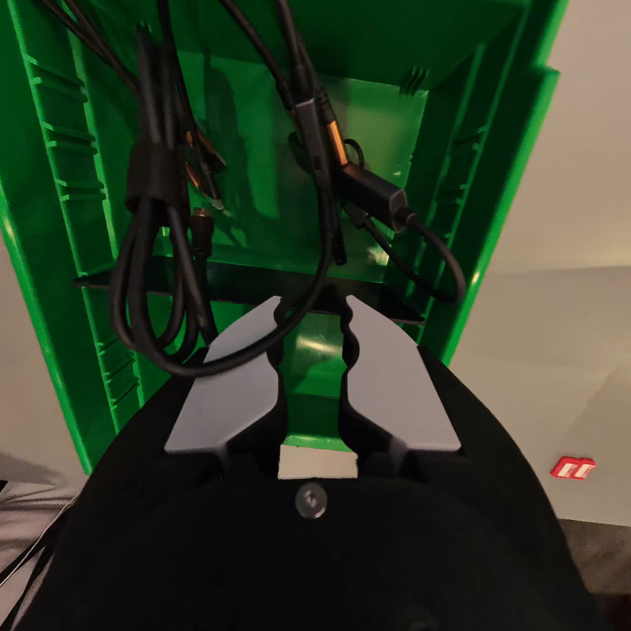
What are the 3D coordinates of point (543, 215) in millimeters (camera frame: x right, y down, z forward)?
(175, -77, 204)

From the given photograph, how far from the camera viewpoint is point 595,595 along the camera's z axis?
1.759m

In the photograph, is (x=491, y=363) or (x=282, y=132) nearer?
(x=282, y=132)

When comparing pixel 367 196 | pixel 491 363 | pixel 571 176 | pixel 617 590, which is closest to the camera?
pixel 367 196

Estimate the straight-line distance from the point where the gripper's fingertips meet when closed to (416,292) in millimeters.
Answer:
71

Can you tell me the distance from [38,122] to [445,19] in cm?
18.5

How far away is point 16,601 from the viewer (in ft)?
0.992

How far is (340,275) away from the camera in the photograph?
222mm

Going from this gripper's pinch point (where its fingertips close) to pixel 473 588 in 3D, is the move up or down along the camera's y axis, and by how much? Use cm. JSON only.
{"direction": "down", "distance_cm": 4.8}

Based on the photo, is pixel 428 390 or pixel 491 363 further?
pixel 491 363

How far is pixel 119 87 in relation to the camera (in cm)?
15.2

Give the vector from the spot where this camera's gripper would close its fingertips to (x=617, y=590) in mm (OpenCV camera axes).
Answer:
(1986, 1816, 1597)

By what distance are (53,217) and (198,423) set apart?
0.457ft

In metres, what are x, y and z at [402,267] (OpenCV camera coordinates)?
(0.052, -0.029, 0.159)

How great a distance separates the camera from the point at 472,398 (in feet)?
0.247

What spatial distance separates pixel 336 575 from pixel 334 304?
13.3 centimetres

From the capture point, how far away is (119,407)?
0.194 m

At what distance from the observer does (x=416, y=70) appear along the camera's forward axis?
151 millimetres

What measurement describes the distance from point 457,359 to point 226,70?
0.961ft

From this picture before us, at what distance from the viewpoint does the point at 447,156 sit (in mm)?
145

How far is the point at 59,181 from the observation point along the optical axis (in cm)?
12.8

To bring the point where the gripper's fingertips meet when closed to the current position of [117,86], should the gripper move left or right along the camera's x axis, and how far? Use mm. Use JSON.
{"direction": "left", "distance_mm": 111}

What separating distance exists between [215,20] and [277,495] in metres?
0.205

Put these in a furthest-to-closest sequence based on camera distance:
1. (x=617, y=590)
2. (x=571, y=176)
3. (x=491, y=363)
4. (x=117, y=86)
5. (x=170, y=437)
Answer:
(x=617, y=590)
(x=491, y=363)
(x=571, y=176)
(x=117, y=86)
(x=170, y=437)

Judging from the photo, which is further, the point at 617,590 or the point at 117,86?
the point at 617,590

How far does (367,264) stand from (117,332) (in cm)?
17.7

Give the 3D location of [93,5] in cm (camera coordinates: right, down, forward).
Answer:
(-10.2, -14.2, 12.1)
